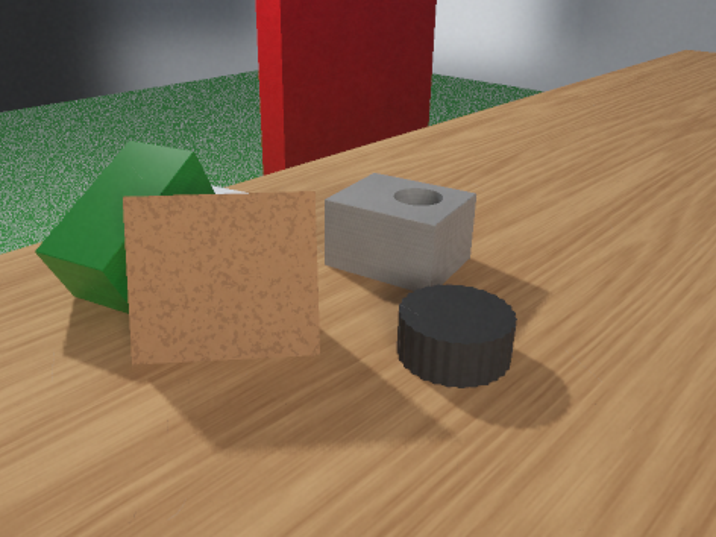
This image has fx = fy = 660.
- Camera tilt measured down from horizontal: 27 deg
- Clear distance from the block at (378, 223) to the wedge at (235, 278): 60 mm
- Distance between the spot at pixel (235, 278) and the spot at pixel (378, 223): 97 mm
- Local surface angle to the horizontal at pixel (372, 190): 0 deg
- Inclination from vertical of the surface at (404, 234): 0 deg
